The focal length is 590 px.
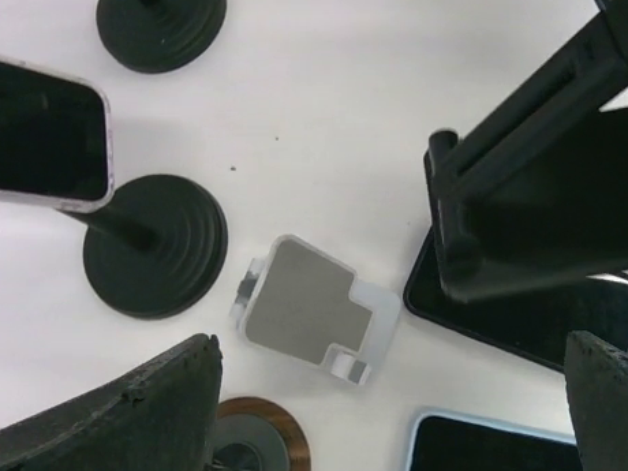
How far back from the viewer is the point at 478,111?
42.8cm

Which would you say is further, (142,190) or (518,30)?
(142,190)

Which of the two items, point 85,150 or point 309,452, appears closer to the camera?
point 85,150

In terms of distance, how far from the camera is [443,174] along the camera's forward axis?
206 mm

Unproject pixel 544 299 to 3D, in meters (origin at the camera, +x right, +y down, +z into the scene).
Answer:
(0.150, 0.041, 0.366)

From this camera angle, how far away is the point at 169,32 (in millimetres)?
512

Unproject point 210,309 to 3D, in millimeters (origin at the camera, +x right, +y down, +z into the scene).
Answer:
(-73, 55, 445)

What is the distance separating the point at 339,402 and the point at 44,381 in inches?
9.02

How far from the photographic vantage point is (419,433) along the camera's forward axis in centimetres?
36.4

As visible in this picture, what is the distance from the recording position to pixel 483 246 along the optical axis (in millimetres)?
200

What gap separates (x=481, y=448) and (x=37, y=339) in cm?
34.3

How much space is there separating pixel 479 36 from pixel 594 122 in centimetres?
27.2

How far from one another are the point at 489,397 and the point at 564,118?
24.8cm

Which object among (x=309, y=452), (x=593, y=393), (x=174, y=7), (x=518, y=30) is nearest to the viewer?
(x=593, y=393)

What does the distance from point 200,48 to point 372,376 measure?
0.995 ft

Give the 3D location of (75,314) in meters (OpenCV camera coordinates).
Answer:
(-0.179, 0.061, 0.477)

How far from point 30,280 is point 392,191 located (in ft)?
0.966

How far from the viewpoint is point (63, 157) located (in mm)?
336

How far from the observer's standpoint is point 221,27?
51.8cm

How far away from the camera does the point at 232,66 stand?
0.503 meters

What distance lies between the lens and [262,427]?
398 mm

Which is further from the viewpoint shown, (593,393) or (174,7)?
(174,7)

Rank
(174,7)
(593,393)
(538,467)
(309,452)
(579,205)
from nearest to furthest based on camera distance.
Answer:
(593,393)
(579,205)
(538,467)
(309,452)
(174,7)
